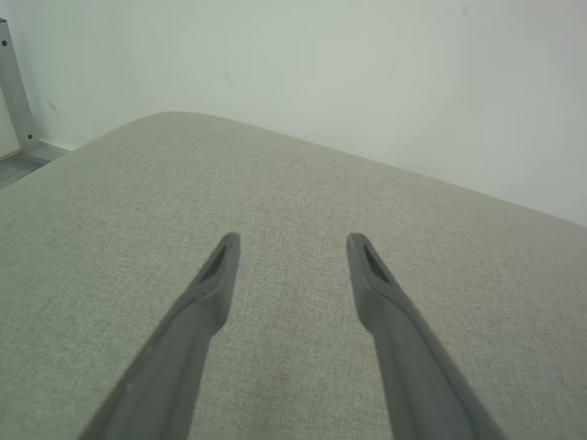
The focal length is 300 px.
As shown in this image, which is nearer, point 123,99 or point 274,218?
point 274,218

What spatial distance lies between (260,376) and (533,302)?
0.245 m

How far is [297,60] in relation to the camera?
1.827 feet

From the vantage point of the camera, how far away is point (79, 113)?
27.56 inches

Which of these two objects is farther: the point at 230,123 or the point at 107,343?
the point at 230,123

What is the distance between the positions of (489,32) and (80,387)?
0.681m

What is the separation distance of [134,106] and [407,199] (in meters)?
0.632

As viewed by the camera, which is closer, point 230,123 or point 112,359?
point 112,359

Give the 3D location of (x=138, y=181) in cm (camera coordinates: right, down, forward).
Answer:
(-15.2, -3.8, 28.8)

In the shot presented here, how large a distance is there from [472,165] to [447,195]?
27.4cm

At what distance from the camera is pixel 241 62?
57.4 centimetres

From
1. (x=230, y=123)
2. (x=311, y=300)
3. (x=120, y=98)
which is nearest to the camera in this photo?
(x=311, y=300)

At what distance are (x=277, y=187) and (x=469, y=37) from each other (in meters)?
0.452

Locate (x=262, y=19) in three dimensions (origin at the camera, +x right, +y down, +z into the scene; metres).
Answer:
(-0.056, -0.366, 0.527)

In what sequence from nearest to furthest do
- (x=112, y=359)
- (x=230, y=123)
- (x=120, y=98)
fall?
(x=112, y=359)
(x=230, y=123)
(x=120, y=98)

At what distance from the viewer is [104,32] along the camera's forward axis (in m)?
0.587

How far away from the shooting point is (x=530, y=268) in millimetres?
299

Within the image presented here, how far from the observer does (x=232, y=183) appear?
0.307 metres

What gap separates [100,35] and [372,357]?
767 millimetres

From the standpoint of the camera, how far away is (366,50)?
527 millimetres

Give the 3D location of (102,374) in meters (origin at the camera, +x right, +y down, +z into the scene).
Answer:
(-0.106, 0.086, 0.162)

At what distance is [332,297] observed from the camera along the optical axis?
22.1cm

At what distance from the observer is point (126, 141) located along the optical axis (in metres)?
0.354
